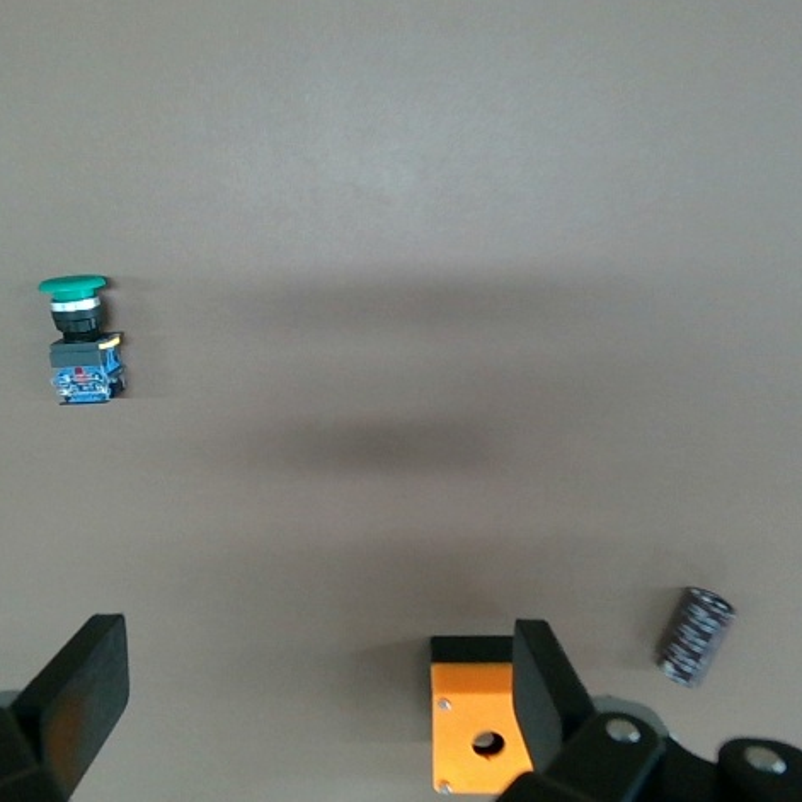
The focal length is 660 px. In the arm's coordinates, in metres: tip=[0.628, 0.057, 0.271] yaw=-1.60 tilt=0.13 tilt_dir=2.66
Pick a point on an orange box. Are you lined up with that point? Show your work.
Orange box: pixel (486, 734)
Where the gripper would land: (372, 391)
Offset right in the image ≈ 0.074 m
Offset up in the image ≈ -0.223 m
Image right, in the arm's axes = (cos(yaw), sin(yaw)) = (cos(-1.60), sin(-1.60)) = (-0.029, -1.000)
Image up, in the arm's axes = (-sin(yaw), cos(yaw)) = (1.000, -0.029)
Move = offset right × image right + offset up × image up = 0.074 × (-0.029, -1.000) + (-0.223) × (1.000, -0.029) = (-0.225, -0.068) m
Target = tip + move = (0.628, 0.057) + (-0.225, -0.068) = (0.403, -0.011) m
Distance to move = √((-0.225)² + (-0.068)²) = 0.235 m
Lined up (within 0.02 m)? 0.235 ≥ 0.02, so no
